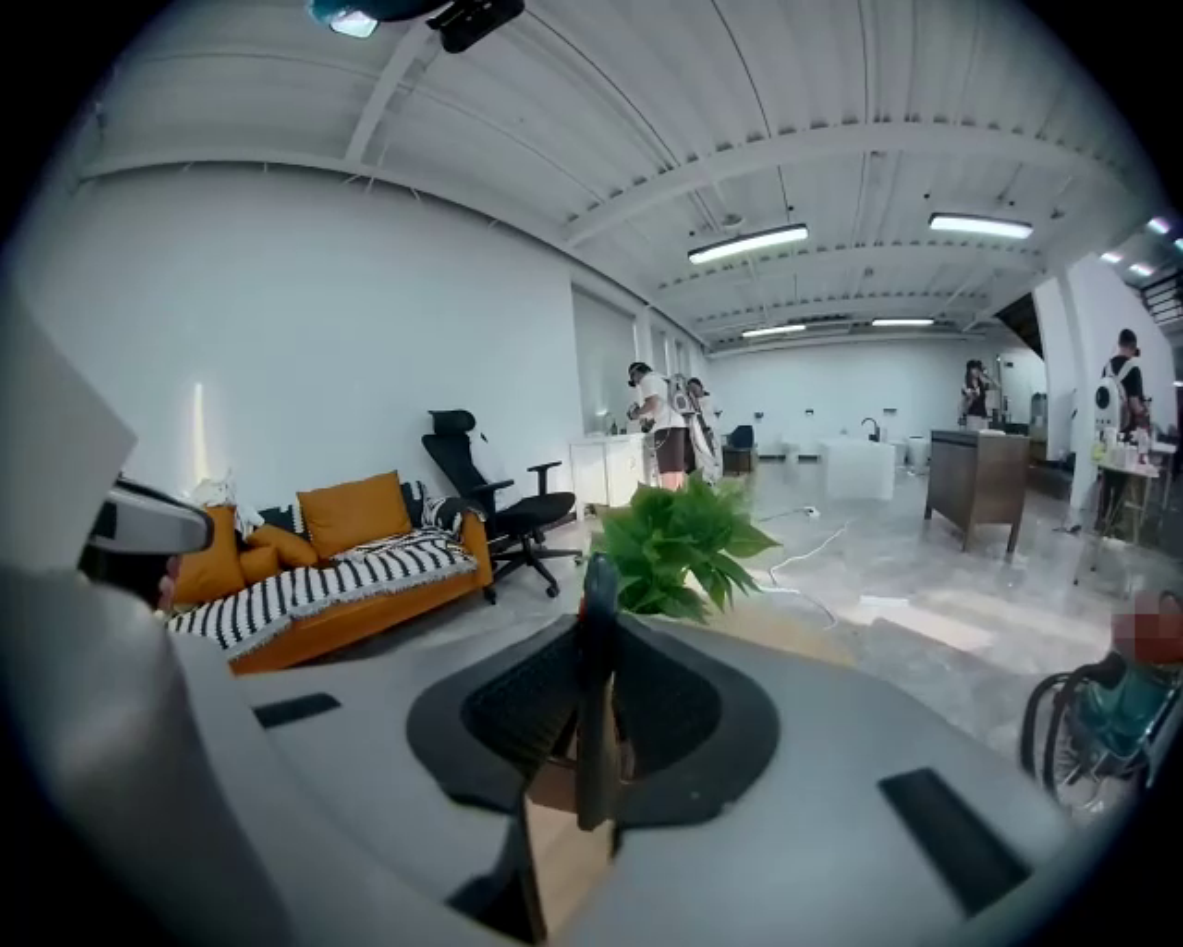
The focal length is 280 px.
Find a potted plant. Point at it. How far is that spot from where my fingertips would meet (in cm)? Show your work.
Where the fingertips would meet: at (578, 608), depth ≈ 10.7 cm
Potted plant: at (668, 537), depth ≈ 32.1 cm
Ahead = object depth - fingertip depth = 32.1 - 10.7 = 21.4 cm
Right of the fingertips ≈ 9.3 cm
Down from the fingertips ≈ 1.8 cm
Straight-line distance = √(ahead² + right² + down²) = √(21.4² + 9.3² + 1.8²) = 23.4 cm
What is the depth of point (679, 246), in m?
2.565
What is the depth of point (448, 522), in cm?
122.9
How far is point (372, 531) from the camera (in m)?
1.145
